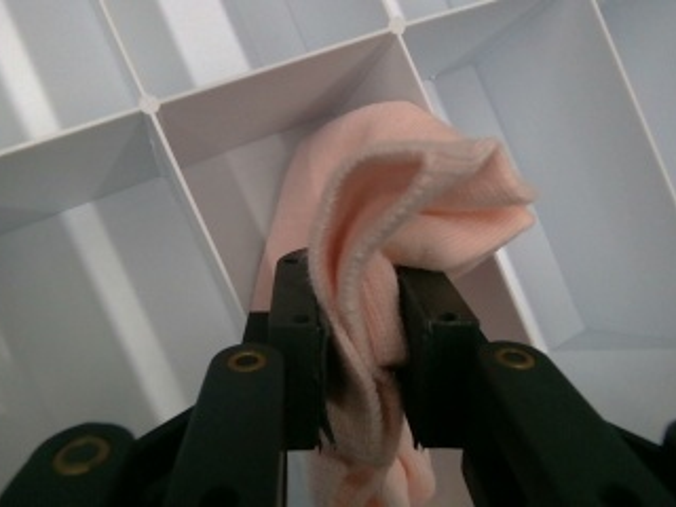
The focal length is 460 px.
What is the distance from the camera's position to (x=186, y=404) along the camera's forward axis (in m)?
0.13

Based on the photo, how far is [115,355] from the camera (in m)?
0.13

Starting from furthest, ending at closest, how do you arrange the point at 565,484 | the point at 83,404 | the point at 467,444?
the point at 83,404 → the point at 467,444 → the point at 565,484

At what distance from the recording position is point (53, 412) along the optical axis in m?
0.12

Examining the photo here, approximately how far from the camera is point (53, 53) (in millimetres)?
131

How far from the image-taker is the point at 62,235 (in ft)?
0.42

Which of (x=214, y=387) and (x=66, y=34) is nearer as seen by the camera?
(x=214, y=387)

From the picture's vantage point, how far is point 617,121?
13.3cm

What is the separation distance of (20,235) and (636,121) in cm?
17.3

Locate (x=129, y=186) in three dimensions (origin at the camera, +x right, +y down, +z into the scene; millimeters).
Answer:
(-61, -20, 132)

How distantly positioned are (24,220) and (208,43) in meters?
0.08

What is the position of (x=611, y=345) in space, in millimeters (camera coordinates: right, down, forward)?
(92, 31, 159)

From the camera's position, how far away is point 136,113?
0.09 metres

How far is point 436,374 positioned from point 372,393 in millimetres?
12

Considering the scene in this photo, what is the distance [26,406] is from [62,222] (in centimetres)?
5.1

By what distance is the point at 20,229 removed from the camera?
0.405 ft

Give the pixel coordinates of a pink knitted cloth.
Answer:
(396, 212)

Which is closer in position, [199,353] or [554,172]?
[199,353]
